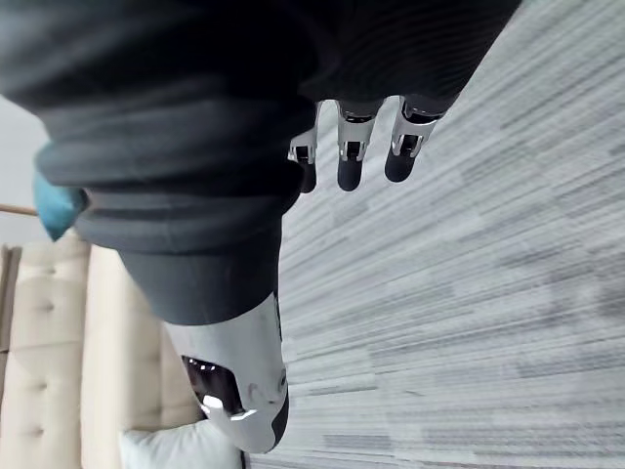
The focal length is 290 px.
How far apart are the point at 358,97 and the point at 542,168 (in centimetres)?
55.1

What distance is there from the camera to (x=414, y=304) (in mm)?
597

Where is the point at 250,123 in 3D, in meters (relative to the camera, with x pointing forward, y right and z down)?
(0.048, -0.009, -0.020)

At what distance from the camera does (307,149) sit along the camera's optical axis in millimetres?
143

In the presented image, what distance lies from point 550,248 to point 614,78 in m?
0.267

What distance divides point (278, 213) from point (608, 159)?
0.576 meters

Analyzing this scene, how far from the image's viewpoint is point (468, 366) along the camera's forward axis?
0.507 metres

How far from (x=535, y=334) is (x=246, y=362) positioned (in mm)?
535

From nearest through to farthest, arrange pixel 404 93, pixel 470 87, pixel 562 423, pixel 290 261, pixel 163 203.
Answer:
pixel 163 203 → pixel 404 93 → pixel 562 423 → pixel 470 87 → pixel 290 261

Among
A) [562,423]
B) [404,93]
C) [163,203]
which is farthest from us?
[562,423]

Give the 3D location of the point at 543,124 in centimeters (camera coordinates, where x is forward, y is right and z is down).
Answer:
(48.0, 39.1, -19.8)

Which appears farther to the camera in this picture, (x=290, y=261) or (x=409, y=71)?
(x=290, y=261)

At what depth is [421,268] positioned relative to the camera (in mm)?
597

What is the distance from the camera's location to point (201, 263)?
5.8 centimetres

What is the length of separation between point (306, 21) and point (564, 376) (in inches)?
22.43

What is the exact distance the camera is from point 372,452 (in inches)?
24.22

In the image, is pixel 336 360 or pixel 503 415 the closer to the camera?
pixel 503 415

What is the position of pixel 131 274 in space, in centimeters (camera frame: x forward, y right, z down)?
(6.4, -3.8, 0.6)

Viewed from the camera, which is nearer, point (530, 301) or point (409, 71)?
point (409, 71)

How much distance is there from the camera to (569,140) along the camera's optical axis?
452 mm

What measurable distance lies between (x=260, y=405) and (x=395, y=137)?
5.40 inches

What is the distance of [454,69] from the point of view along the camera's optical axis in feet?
0.238

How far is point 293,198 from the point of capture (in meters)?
0.064
